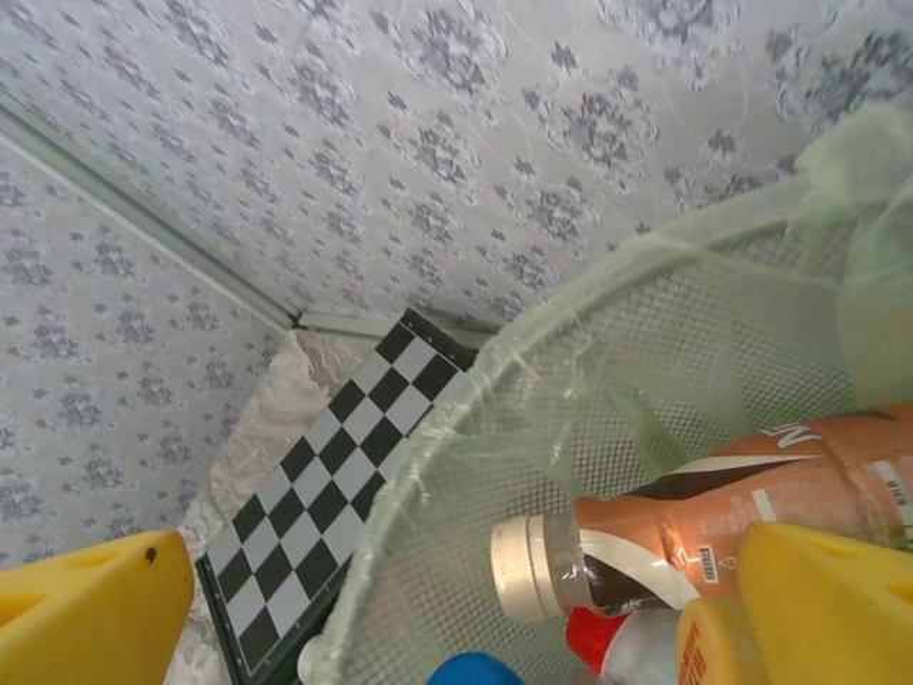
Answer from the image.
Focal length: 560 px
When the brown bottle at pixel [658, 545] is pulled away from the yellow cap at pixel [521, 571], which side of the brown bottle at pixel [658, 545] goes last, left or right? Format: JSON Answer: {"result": "left"}
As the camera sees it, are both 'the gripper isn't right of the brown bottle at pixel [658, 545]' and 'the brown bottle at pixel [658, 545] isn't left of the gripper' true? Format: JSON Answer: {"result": "yes"}
